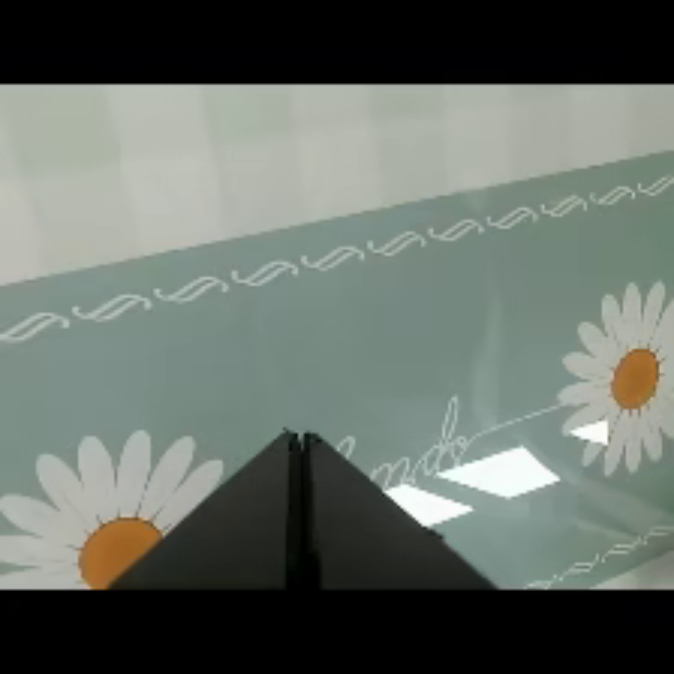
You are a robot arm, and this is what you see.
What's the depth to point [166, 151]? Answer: Maybe 30.1 cm.
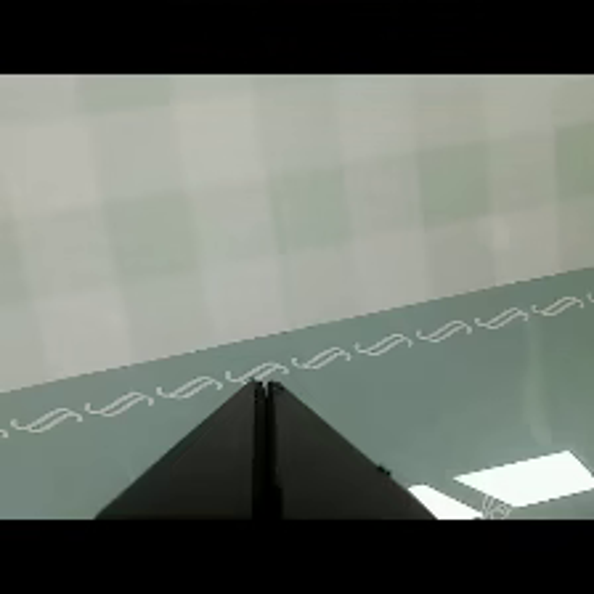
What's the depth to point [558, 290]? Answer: Maybe 35.6 cm.
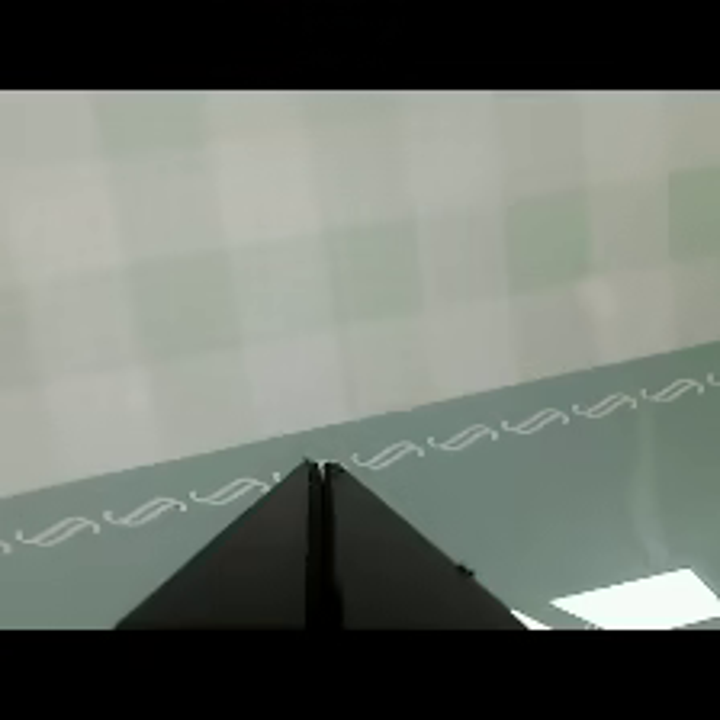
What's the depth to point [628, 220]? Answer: Maybe 34.2 cm.
